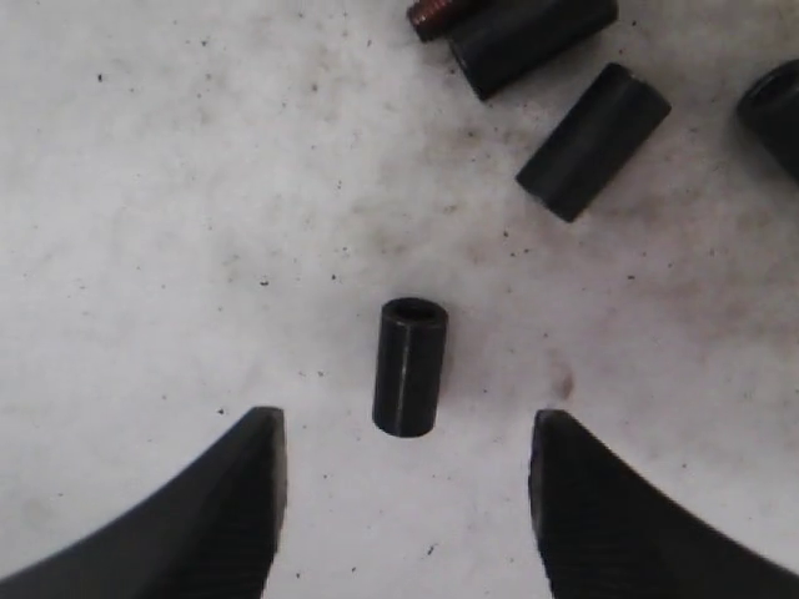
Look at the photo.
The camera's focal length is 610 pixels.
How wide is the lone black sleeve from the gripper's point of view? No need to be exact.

Approximately 17 mm.

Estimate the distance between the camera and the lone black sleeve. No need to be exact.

Approximately 158 mm.

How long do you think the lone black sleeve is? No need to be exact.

Approximately 38 mm.

